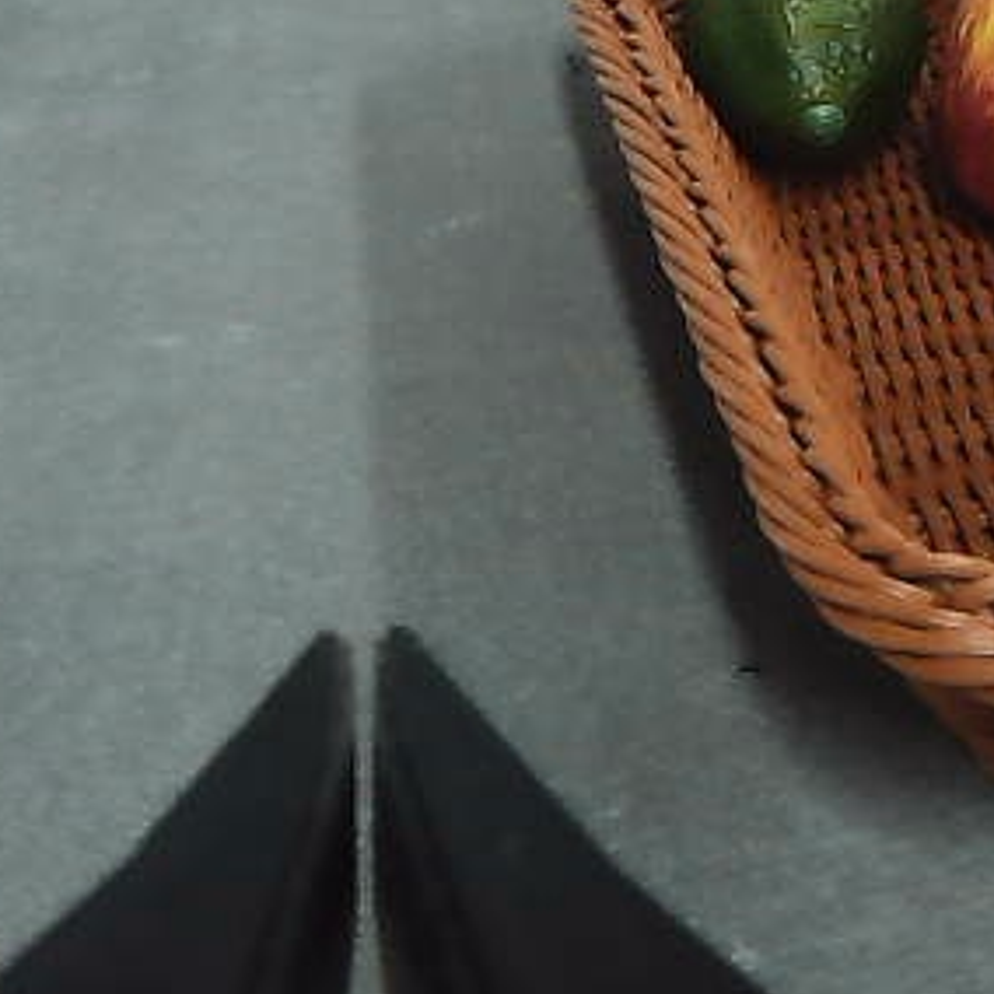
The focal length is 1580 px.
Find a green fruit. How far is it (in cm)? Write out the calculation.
Position in the image: (803, 15)
Opposite edges: (684, 24), (922, 24)
Span in pixels = 922 - 684 = 238 px
Physical span ≈ 5.3 cm
Depth = focal length * physical span / span in pixels = 1580 * 5.3 / 238 = 35.2 cm
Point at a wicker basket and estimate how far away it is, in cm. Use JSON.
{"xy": [904, 355], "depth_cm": 31.9}
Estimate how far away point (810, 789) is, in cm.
24.8
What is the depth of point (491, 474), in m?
0.320
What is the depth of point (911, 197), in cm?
36.5
